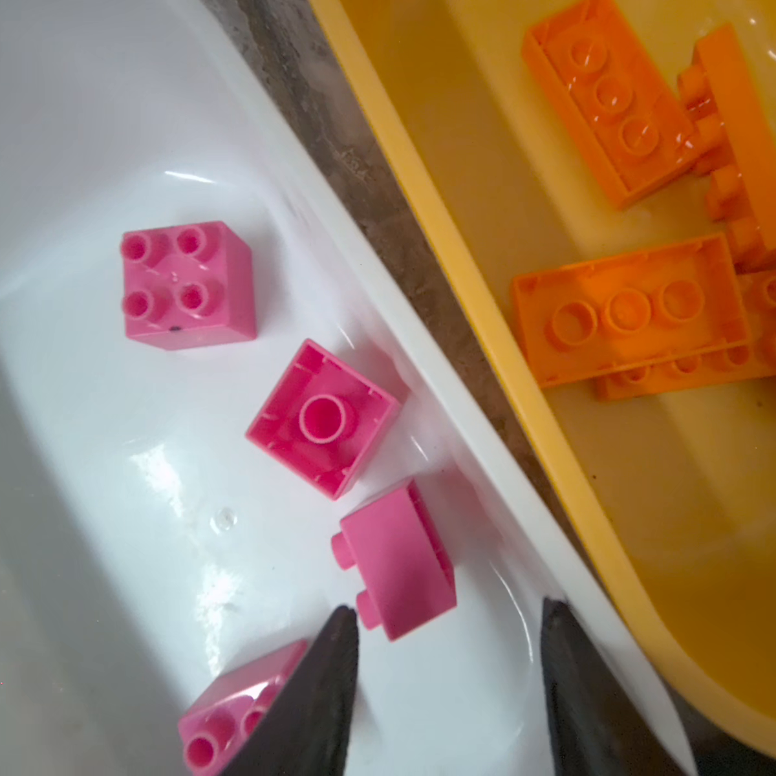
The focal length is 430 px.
Operator: In image coordinates where y increases downward, which object has the bigger y value: the pink lego near (x=220, y=720) or the pink studded plastic brick near (x=189, y=305)? Return JSON.
Robot: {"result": "the pink lego"}
Operator: Would turning the camera left swing it toward or away from the pink lego near (x=220, y=720)? Return JSON.
Robot: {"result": "toward"}
